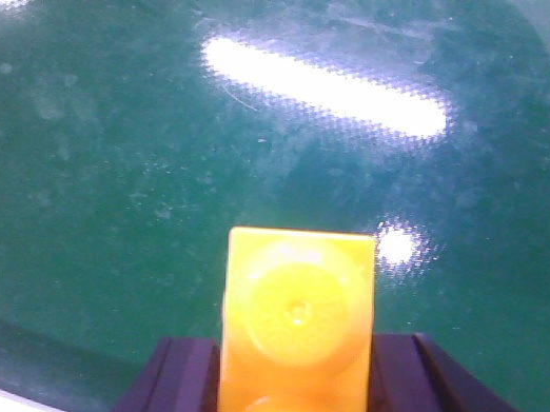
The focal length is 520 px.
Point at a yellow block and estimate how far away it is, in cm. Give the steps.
Location: (299, 287)
Edges: (221, 365), (367, 376)
Apparent span = sqrt((367 - 221)**2 + (376 - 365)**2) = 146 px
True span ~ 2.9 cm
Depth = focal length * true span / apparent span = 520 * 2.9 / 146 = 10.3 cm
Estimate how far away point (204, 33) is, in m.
0.346
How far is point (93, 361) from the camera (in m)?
0.269
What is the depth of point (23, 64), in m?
0.332
